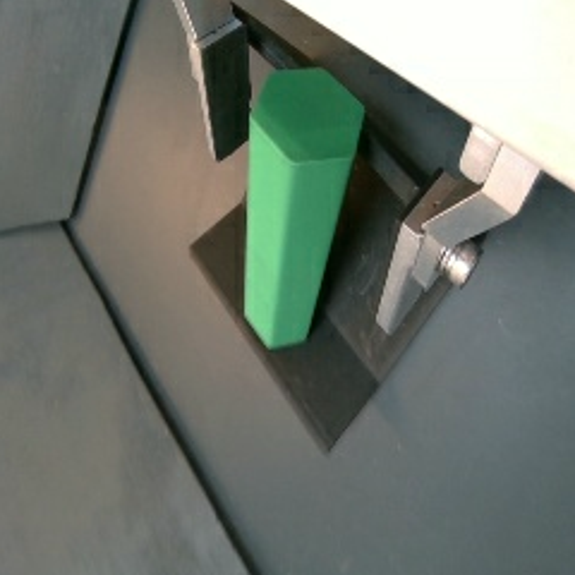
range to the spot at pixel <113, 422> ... 295mm.
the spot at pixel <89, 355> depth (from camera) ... 314mm.
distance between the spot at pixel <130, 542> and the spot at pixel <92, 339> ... 129mm.
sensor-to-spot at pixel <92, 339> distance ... 319mm.
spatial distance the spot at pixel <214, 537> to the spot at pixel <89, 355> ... 154mm.
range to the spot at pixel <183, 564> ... 262mm.
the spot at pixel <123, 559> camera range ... 263mm.
